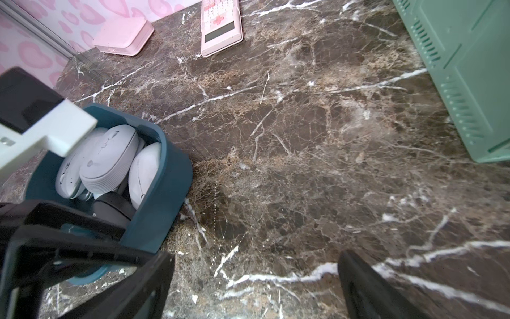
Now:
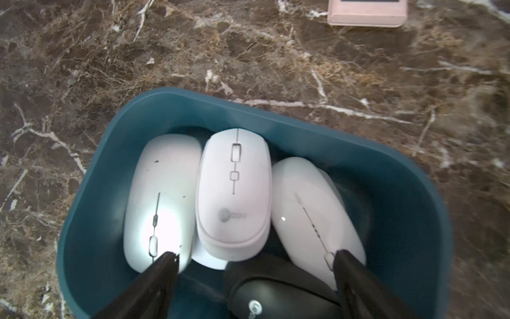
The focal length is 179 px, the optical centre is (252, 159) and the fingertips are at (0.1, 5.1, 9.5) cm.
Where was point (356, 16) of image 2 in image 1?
[214, 46]
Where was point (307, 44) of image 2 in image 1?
[195, 73]
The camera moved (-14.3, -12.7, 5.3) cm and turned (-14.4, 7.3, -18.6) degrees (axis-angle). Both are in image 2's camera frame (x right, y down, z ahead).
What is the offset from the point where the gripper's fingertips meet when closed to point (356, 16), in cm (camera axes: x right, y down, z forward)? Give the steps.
Same point in image 1: (214, 46)
Lens distortion: small
Without the rotation = (214, 46) rotated by (14.4, -7.3, 18.6) degrees = (235, -48)
Parallax in x = 235 - 356 = -121 px
Pixels from centre = 235 - 252 = -17 px
Depth = (focal length × move right - pixels from centre × move ahead) / parallax = (179 × (-14.3) - (-17) × 5.3) / (-121) = (-2559.7 - (-90.1)) / (-121) = -2469.6 / (-121) = 20.4 cm
Right of the camera ≈ 11.9 cm
Down from the camera ≈ -15.2 cm
From the fingertips = (right, down, depth) - fingertips = (11.9, -15.2, 20.4) - (0.1, 5.1, 9.5) = (11.8, -20.3, 10.9) cm
Is that point where the fingertips would close? no
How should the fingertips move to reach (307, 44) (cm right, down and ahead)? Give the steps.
Same point in image 1: (195, 73)
Lens distortion: small
Without the rotation = (195, 73) rotated by (14.4, -7.3, 18.6) degrees = (202, -20)
Parallax in x = 202 - 307 = -105 px
Pixels from centre = 202 - 252 = -50 px
Depth = (focal length × move right - pixels from centre × move ahead) / parallax = (179 × (-14.3) - (-50) × 5.3) / (-105) = (-2559.7 - (-265)) / (-105) = -2294.7 / (-105) = 21.9 cm
Right of the camera ≈ 6.8 cm
Down from the camera ≈ -13.2 cm
From the fingertips = (right, down, depth) - fingertips = (6.8, -13.2, 21.9) - (0.1, 5.1, 9.5) = (6.7, -18.3, 12.4) cm
Is that point where the fingertips would close? no
